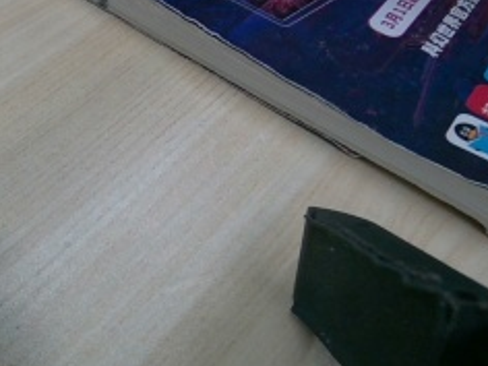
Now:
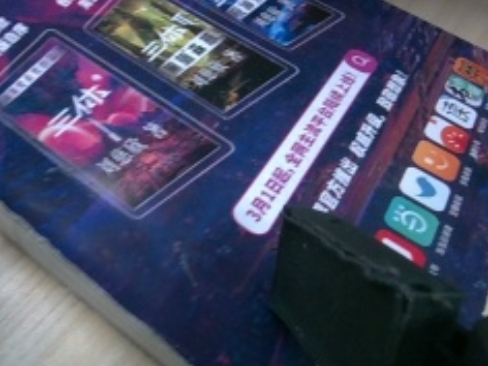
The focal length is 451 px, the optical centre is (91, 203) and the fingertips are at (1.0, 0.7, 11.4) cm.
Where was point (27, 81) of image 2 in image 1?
out of view
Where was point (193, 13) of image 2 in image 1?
out of view
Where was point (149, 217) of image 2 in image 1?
[295, 26]
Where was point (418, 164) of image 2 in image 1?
out of view
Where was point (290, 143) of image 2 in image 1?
out of view
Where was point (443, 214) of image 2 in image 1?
out of view
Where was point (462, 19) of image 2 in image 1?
out of view
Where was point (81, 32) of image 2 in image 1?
out of view
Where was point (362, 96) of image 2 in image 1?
out of view
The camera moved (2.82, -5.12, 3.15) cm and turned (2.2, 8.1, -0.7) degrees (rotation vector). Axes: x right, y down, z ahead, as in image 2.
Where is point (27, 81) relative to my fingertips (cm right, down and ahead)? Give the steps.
In image 1: out of view, so can't triangulate
Depth by eye ≈ 13.2 cm
Right of the camera = (x - centre x) * depth / focal length = (27 - 91) * 13.2 / 451 = -1.9 cm
Down from the camera = (y - centre y) * depth / focal length = (81 - 203) * 13.2 / 451 = -3.6 cm
Offset = (right, down, depth) - fingertips = (-1.9, -3.6, 13.2) - (1.0, 0.7, 11.4) = (-2.9, -4.3, 1.8) cm
Between the fingers? no
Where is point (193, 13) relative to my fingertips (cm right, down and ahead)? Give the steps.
In image 1: out of view, so can't triangulate
Depth by eye ≈ 16.3 cm
Right of the camera = (x - centre x) * depth / focal length = (193 - 91) * 16.3 / 451 = 3.7 cm
Down from the camera = (y - centre y) * depth / focal length = (13 - 203) * 16.3 / 451 = -6.9 cm
Offset = (right, down, depth) - fingertips = (3.7, -6.9, 16.3) - (1.0, 0.7, 11.4) = (2.7, -7.6, 4.9) cm
Between the fingers? no
